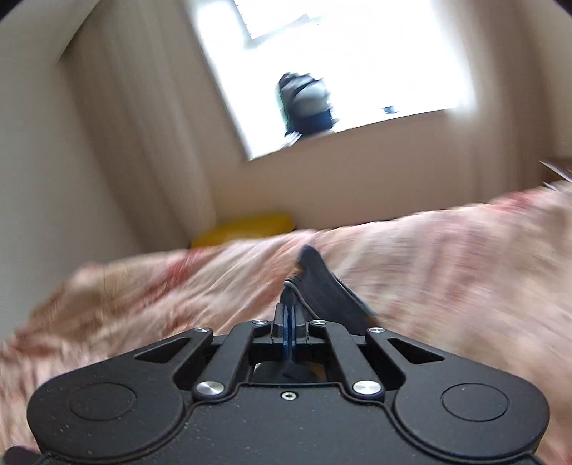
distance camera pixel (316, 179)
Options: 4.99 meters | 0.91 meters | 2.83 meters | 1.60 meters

1.60 meters

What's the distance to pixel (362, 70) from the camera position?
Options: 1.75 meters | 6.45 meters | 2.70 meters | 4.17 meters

1.75 meters

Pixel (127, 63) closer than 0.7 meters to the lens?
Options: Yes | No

No

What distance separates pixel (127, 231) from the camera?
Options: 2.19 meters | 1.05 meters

2.19 meters

